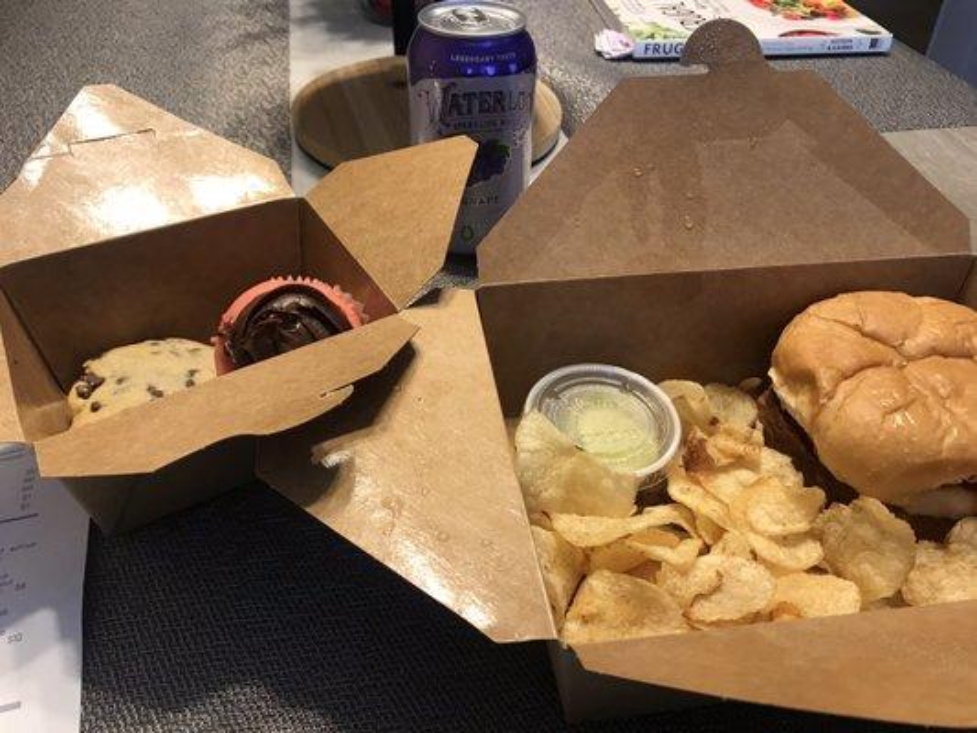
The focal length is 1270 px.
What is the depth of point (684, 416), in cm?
53.6
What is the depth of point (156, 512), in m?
0.478
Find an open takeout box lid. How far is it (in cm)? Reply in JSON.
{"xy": [721, 178], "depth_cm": 53.8}
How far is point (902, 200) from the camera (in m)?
0.543
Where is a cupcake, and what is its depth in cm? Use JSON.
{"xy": [281, 319], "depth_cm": 49.5}
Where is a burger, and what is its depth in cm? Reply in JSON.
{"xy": [880, 400], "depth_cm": 49.2}
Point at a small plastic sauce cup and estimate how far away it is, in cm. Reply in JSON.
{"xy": [611, 416], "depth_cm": 53.3}
